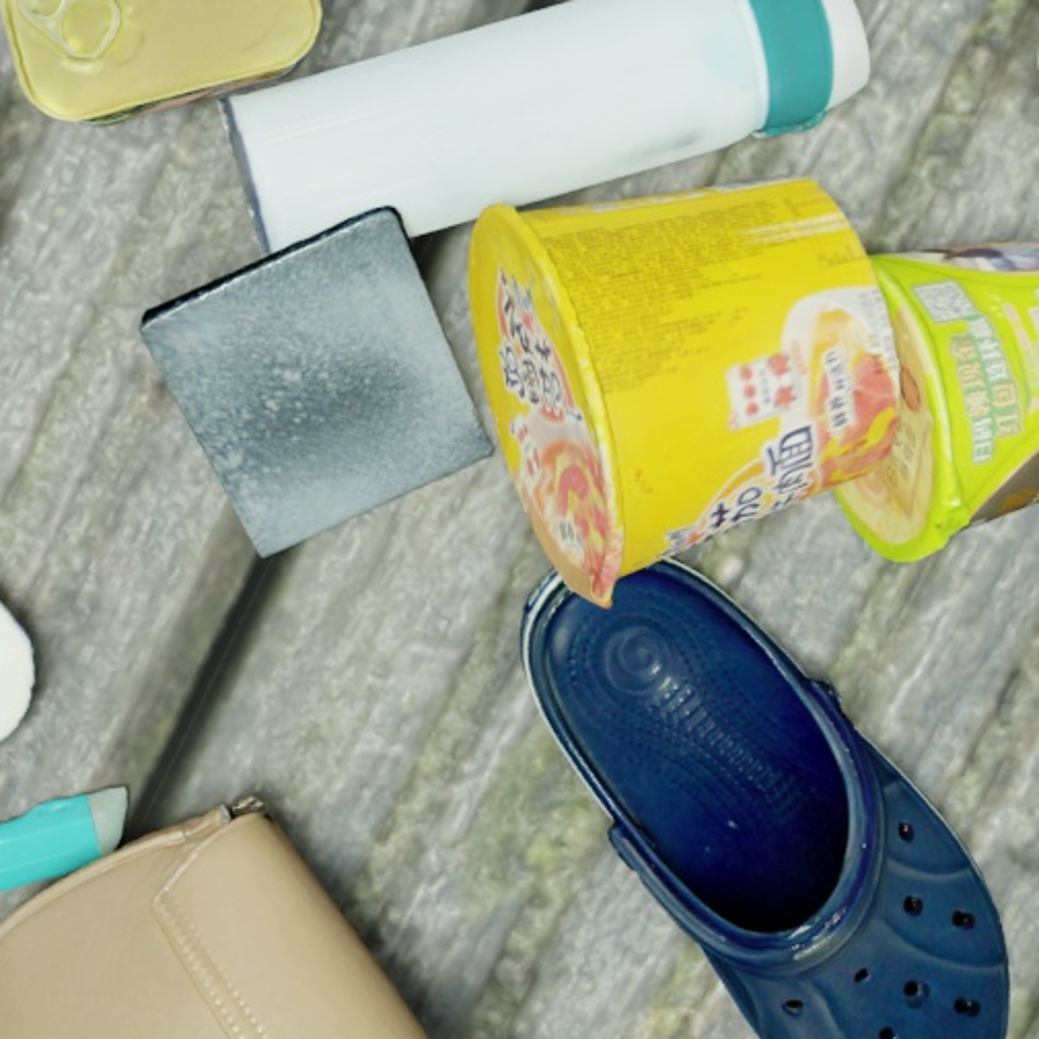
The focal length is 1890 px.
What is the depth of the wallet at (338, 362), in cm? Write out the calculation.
Edge pixels: (190, 431), (439, 319)
Physical size: about 9.7 cm
Apparent size = sqrt((439 - 190)^2 + (431 - 319)^2) = 273 px
Distance = focal length * physical size / apparent size = 1890 * 9.7 / 273 = 67.2 cm
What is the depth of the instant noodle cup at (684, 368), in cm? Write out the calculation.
Edge pixels: (477, 363), (900, 363)
Physical size: about 14.5 cm
Apparent size = 900 - 477 = 423 px
Distance = focal length * physical size / apparent size = 1890 * 14.5 / 423 = 64.8 cm
